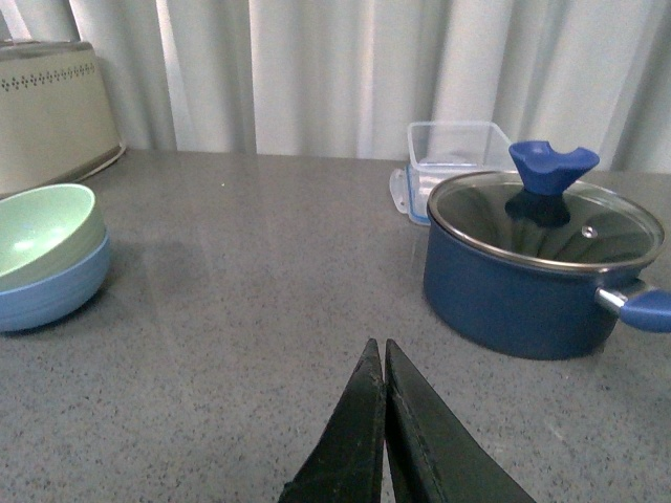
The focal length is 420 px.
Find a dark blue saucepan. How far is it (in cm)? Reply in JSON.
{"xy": [499, 283], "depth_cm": 29.2}
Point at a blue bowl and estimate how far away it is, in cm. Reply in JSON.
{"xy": [28, 306], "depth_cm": 31.0}
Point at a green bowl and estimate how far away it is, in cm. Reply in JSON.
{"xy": [52, 225], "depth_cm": 40.0}
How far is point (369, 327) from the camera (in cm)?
35.1
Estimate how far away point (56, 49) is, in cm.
58.7
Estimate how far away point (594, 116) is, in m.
0.649
